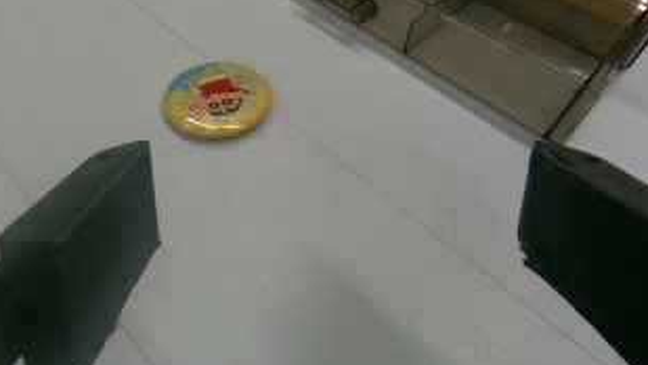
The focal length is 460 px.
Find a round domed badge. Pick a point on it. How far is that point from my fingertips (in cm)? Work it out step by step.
Where the fingertips would meet: pixel (333, 166), depth ≈ 11.2 cm
Round domed badge: pixel (219, 95), depth ≈ 18.6 cm
Ahead = object depth − fingertip depth = 18.6 − 11.2 = 7.4 cm
Right of the fingertips ≈ -4.1 cm
Down from the fingertips ≈ -2.5 cm
Straight-line distance = √(ahead² + right² + down²) = √(7.4² + (-4.1)² + (-2.5)²) = 8.8 cm
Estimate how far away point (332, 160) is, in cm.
17.7
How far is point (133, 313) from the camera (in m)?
0.137
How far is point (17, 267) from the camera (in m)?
0.063
